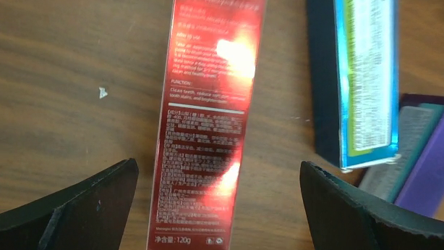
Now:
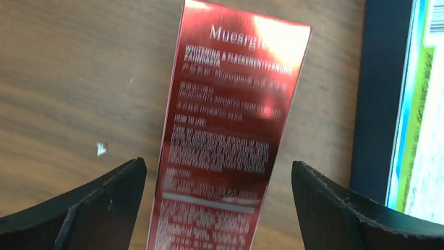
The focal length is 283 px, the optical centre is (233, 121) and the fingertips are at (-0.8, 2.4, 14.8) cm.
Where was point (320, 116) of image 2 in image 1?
[282, 53]
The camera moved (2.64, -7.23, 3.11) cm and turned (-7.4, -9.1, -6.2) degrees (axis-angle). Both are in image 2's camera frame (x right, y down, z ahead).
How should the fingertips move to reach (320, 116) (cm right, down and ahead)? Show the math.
Match in image 1: (282, 53)
Lens distortion: small
Without the rotation = (282, 53) rotated by (7.4, 9.1, 6.2) degrees = (343, 18)
Disparity in y = 18 − 116 = -98 px
Pixels from centre = 18 − 121 = -103 px
Depth = (focal length × move down − pixels from centre × move ahead) ÷ disparity = (283 × (-7.23) − (-103) × 3.11) ÷ (-98) = (-2046.09 − (-320.33)) ÷ (-98) = -1725.76 ÷ (-98) = 17.6 cm
Right of the camera = (x − centre x) × depth ÷ focal length = (320 − 233) × 17.6 ÷ 283 = 5.4 cm
Down from the camera = (y − centre y) × depth ÷ focal length = (116 − 121) × 17.6 ÷ 283 = -0.3 cm
From the fingertips = (right, down, depth) − fingertips = (5.4, -0.3, 17.6) − (-0.8, 2.4, 14.8) = (6.2, -2.7, 2.8) cm
Is that point where the fingertips would close? no
